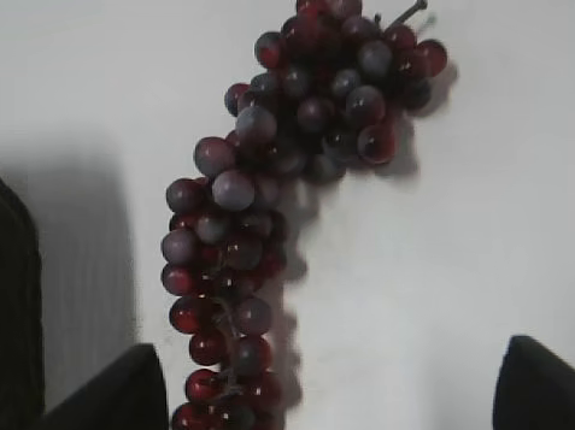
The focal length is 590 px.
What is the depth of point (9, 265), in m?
0.277
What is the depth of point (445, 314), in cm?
26.9
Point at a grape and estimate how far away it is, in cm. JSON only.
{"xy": [233, 189], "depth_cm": 24.3}
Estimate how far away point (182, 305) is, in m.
0.266
